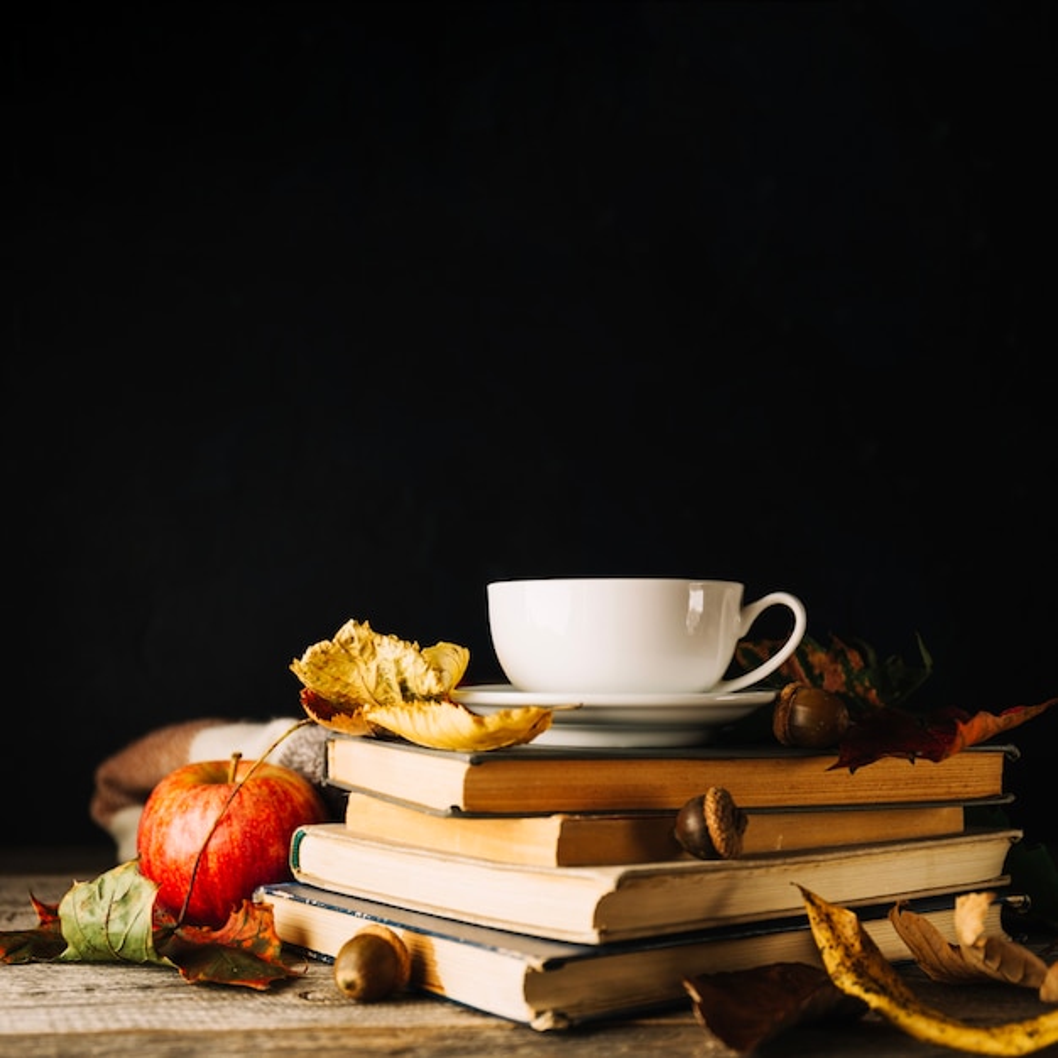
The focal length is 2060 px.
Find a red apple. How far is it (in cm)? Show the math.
Location: (232, 839)
Edge pixels: (152, 881), (305, 778)
Apparent span = √((305 − 152)² + (881 − 778)²) = 184 px
Real span ≈ 8.5 cm
Depth = focal length × real span ÷ apparent span = 2060 × 8.5 ÷ 184 = 95.2 cm
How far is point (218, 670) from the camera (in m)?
1.325
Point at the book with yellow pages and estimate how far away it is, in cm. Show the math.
Location: (567, 969)
Edge pixels: (278, 933), (998, 933)
Apparent span = 998 − 278 = 720 px
Real span ≈ 27.8 cm
Depth = focal length × real span ÷ apparent span = 2060 × 27.8 ÷ 720 = 79.5 cm
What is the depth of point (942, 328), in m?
1.358
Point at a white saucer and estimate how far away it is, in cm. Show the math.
Location: (617, 714)
Edge pixels: (452, 697), (773, 700)
Apparent span = √((773 − 452)² + (700 − 697)²) = 321 px
Real span ≈ 13.0 cm
Depth = focal length × real span ÷ apparent span = 2060 × 13.0 ÷ 321 = 83.4 cm
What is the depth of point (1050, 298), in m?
1.356
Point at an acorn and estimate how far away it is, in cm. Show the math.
Location: (808, 717)
Edge pixels: (773, 712), (847, 724)
Apparent span = √((847 − 773)² + (724 − 712)²) = 75 px
Real span ≈ 3.1 cm
Depth = focal length × real span ÷ apparent span = 2060 × 3.1 ÷ 75 = 85.1 cm
